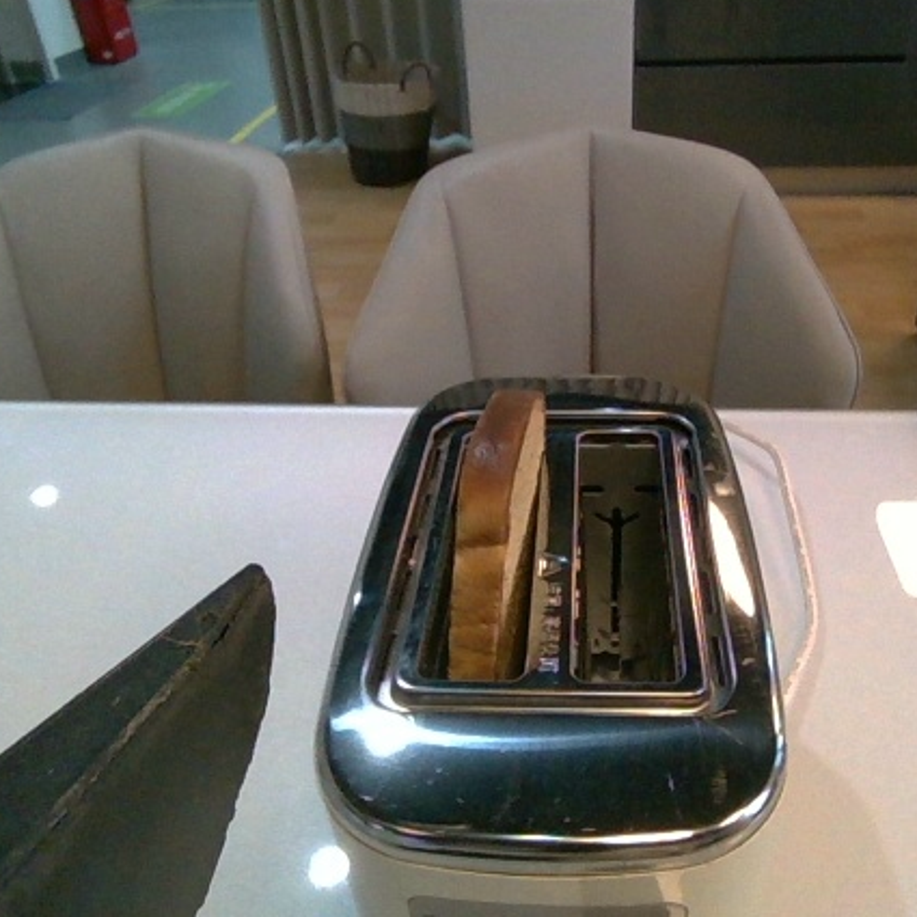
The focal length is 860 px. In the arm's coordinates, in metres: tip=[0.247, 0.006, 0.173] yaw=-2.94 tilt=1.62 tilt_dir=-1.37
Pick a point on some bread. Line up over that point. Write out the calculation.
Bread: at (501, 531)
Going straight down, the gripper lands: below the image
Offset right in the image ≈ -0.031 m
Offset up in the image ≈ 0.168 m
Image right, in the arm's axes = (cos(yaw), sin(yaw)) = (cos(-2.94), sin(-2.94)) = (-0.980, -0.200)
Image up, in the arm's axes = (-sin(yaw), cos(yaw)) = (0.200, -0.980)
Move = offset right × image right + offset up × image up = -0.031 × (-0.980, -0.200) + 0.168 × (0.200, -0.980) = (0.064, -0.158) m
New position = tip + move = (0.247, 0.006) + (0.064, -0.158) = (0.311, -0.152) m
Length of the move = √(0.064² + (-0.158)²) = 0.170 m
Lined up to begin with (within 0.02 m)? 0.170 ≥ 0.02, so no
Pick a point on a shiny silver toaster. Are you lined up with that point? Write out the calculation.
Shiny silver toaster: at (555, 682)
Going straight down, the gripper lands: below the image
Offset right in the image ≈ -0.014 m
Offset up in the image ≈ 0.132 m
Image right, in the arm's axes = (cos(yaw), sin(yaw)) = (cos(-2.94), sin(-2.94)) = (-0.980, -0.200)
Image up, in the arm's axes = (-sin(yaw), cos(yaw)) = (0.200, -0.980)
Move = offset right × image right + offset up × image up = -0.014 × (-0.980, -0.200) + 0.132 × (0.200, -0.980) = (0.040, -0.127) m
New position = tip + move = (0.247, 0.006) + (0.040, -0.127) = (0.287, -0.121) m
Length of the move = √(0.040² + (-0.127)²) = 0.133 m
Lined up (within 0.02 m)? 0.133 ≥ 0.02, so no
